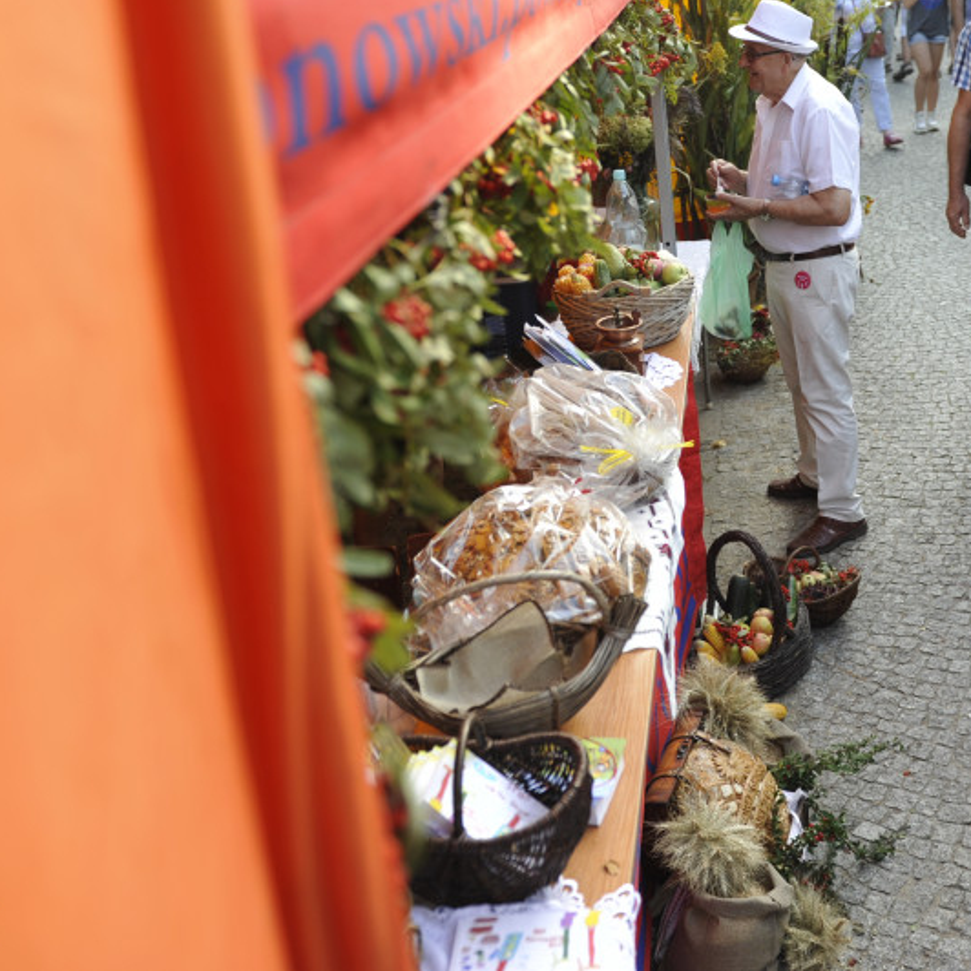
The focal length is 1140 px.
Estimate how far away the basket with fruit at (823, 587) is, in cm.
434.8
